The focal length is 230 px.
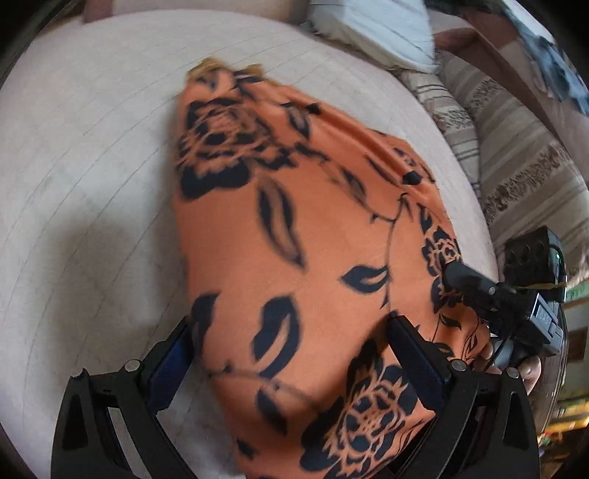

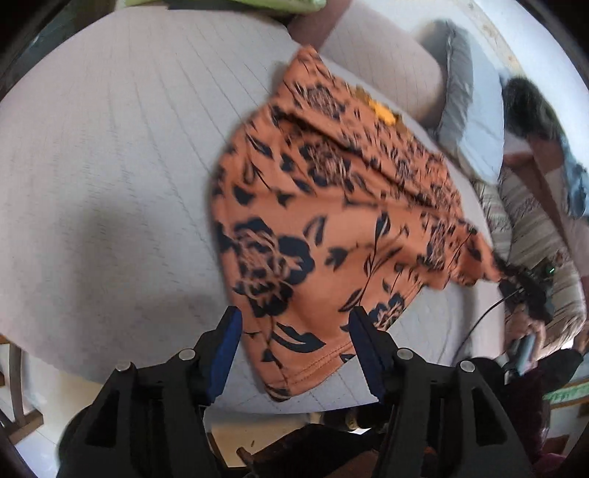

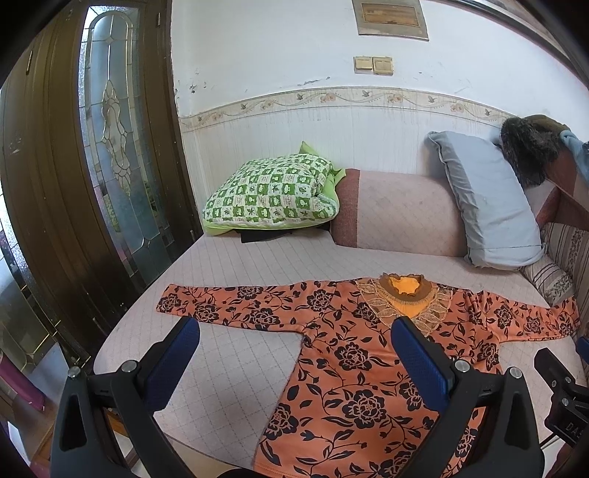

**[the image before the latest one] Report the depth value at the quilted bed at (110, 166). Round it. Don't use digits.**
twelve centimetres

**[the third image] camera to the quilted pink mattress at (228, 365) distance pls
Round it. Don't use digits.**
forty-one centimetres

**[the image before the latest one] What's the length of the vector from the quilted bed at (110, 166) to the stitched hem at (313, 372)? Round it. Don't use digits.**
twenty-two centimetres

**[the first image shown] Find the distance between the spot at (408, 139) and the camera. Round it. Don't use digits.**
thirty-one centimetres

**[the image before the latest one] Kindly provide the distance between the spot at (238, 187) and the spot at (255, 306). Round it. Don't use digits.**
nine centimetres

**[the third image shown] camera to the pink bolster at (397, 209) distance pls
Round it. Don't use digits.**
seventy-two centimetres

